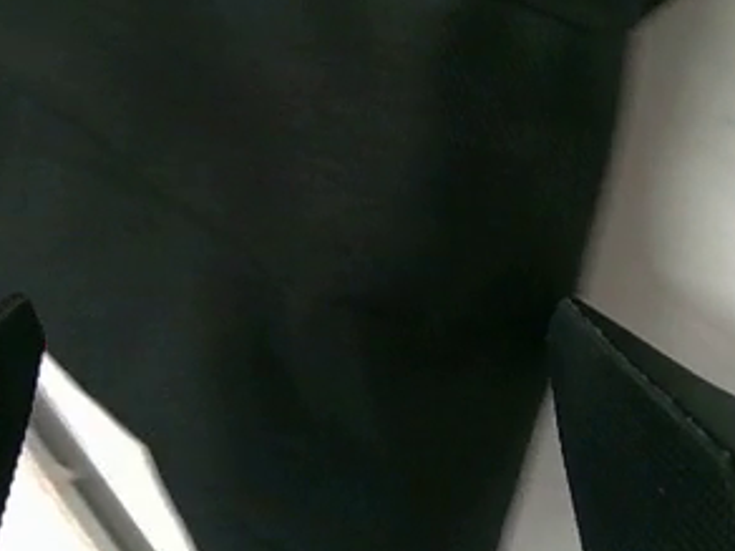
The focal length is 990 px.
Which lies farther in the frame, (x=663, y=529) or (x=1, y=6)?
(x=1, y=6)

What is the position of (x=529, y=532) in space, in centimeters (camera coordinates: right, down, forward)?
(3.7, 5.8, 23.1)

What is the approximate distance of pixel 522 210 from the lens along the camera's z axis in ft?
0.511

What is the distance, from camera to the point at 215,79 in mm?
182

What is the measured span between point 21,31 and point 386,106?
104 millimetres

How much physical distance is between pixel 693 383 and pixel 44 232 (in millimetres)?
179

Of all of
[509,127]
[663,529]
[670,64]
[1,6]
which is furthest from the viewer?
[1,6]

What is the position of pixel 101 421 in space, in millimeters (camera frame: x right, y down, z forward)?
(-93, 50, 343)

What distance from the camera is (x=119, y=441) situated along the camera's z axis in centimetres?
33.9

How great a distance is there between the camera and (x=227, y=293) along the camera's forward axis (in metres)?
0.196

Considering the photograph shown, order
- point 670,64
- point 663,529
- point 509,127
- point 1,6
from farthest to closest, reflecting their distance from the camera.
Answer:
point 1,6 > point 670,64 > point 509,127 > point 663,529

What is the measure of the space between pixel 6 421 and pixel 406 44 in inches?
3.17

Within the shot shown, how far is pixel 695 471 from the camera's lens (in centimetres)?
9.3

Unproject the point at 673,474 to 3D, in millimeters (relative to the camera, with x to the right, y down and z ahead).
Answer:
(30, 19, 99)

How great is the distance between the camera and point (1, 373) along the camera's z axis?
0.438 feet

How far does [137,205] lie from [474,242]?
8.8cm

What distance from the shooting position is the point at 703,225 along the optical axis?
18.3 centimetres

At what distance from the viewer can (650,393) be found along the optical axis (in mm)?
108

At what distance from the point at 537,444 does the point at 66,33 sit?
13.6cm

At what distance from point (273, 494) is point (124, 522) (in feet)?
0.584

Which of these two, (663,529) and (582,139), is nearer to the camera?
(663,529)

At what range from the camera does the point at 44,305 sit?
0.250 meters

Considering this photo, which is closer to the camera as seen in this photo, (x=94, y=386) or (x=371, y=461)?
(x=371, y=461)
